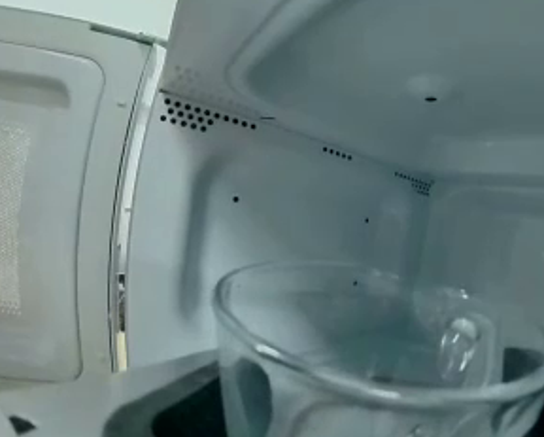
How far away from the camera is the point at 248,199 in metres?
0.211

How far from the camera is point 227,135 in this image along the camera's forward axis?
18.8 cm

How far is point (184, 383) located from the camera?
80 millimetres

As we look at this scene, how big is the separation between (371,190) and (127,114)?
0.657 feet

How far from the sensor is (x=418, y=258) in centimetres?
27.3

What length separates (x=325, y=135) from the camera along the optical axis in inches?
7.93

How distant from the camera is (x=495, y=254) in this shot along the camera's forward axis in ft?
0.655

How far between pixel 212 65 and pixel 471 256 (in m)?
0.257

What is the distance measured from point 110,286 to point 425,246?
278 mm

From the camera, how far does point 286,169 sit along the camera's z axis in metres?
0.215

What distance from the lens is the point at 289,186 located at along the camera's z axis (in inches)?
8.75

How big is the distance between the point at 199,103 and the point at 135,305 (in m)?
0.129

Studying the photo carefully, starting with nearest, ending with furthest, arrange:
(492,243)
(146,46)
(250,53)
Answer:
(250,53) < (146,46) < (492,243)

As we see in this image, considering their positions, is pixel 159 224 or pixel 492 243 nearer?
pixel 159 224

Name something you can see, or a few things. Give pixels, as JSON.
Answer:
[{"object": "clear glass cup", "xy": [371, 394]}]

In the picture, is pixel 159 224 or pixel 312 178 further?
pixel 312 178

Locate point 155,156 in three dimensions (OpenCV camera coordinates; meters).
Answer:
(-0.070, -0.036, 0.174)

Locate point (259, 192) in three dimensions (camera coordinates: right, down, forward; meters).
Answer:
(-0.009, -0.019, 0.214)
